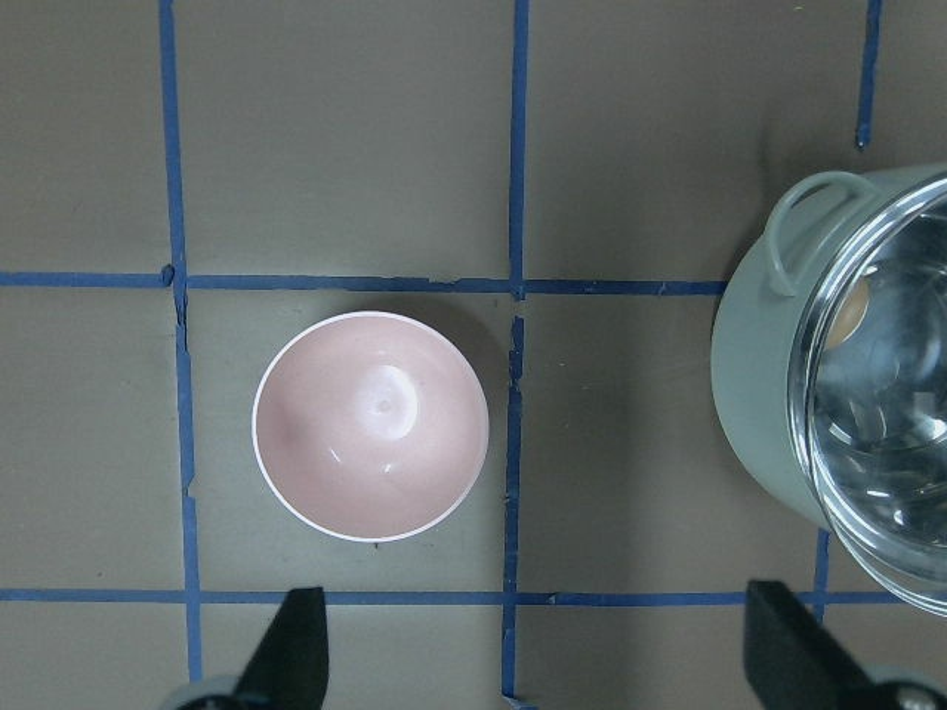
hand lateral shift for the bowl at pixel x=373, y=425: Left 9 centimeters
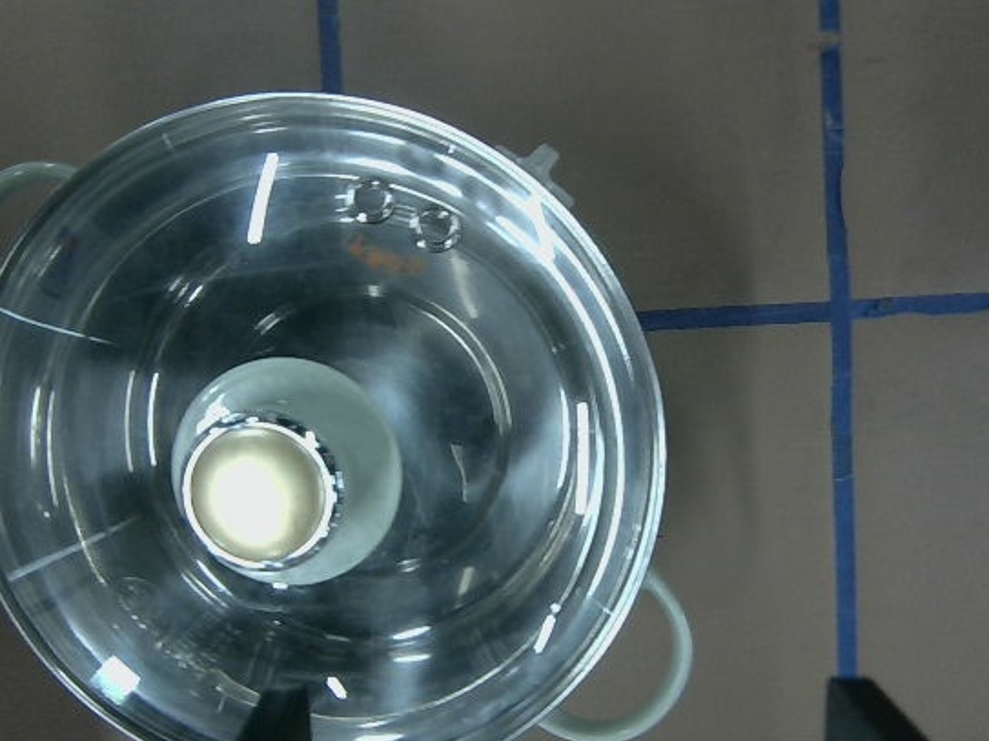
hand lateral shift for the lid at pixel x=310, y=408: Left 7 centimeters
